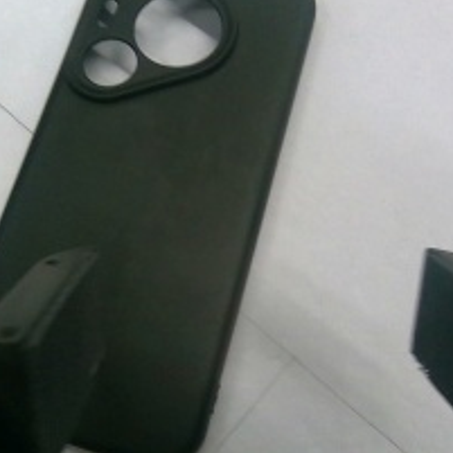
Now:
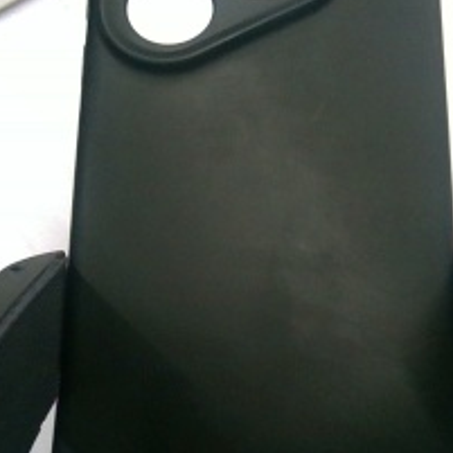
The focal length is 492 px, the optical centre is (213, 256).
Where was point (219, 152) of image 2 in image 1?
moved
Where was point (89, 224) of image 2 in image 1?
moved
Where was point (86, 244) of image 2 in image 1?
moved
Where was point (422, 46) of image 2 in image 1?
moved
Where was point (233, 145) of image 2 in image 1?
moved
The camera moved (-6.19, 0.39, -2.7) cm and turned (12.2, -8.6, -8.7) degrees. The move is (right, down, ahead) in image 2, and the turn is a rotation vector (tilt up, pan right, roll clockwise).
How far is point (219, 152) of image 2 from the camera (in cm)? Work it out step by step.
In image 1: it moved, so can't triangulate
Depth: about 8.7 cm
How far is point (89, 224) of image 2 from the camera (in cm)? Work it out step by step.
In image 1: it moved, so can't triangulate
Depth: about 8.5 cm
